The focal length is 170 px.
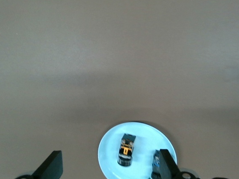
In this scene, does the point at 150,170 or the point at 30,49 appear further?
the point at 30,49

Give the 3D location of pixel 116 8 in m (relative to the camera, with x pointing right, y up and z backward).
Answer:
(-0.006, 0.175, -0.354)

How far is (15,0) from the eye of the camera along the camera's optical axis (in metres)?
0.407

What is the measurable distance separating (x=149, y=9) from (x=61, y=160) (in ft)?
1.053

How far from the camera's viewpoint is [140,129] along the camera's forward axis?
379 millimetres

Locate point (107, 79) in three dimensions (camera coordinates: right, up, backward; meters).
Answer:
(-0.028, 0.023, -0.384)

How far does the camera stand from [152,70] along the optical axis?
356 mm

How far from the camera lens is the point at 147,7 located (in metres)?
0.339

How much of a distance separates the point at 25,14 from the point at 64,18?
105mm

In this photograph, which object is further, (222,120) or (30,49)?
(30,49)

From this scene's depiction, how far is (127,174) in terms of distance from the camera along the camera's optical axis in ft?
1.314

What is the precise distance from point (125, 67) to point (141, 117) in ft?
0.395

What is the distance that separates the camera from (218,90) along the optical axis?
0.332 m

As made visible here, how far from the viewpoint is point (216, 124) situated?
0.343 m

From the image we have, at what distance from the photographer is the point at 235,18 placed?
1.006ft

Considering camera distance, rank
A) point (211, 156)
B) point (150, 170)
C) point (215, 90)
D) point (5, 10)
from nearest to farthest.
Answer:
point (215, 90) < point (211, 156) < point (150, 170) < point (5, 10)

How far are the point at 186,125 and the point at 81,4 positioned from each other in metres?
0.357
